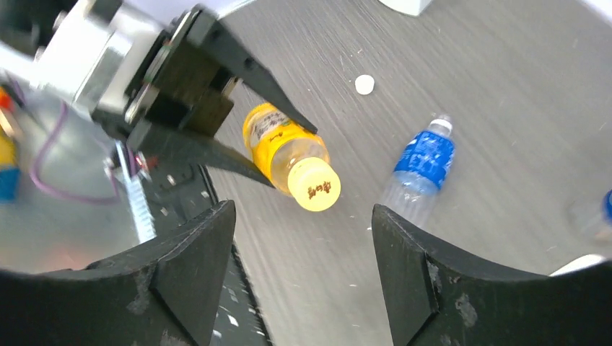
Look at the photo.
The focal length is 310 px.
From the viewpoint of this photo, pixel (508, 66) is 51 cm away.
Of pixel (556, 228) and pixel (16, 170), the camera is farther from pixel (16, 170).
The camera is separated from pixel (97, 58) by 15 cm.
The distance of pixel (16, 170) from pixel (97, 58) is about 62 cm.
Comparing pixel (234, 142) and pixel (270, 290), the more distant object is pixel (234, 142).
Pixel (98, 23) sits 14 cm from the camera.
The segment joining pixel (270, 290) and pixel (98, 23) has a length of 38 cm.
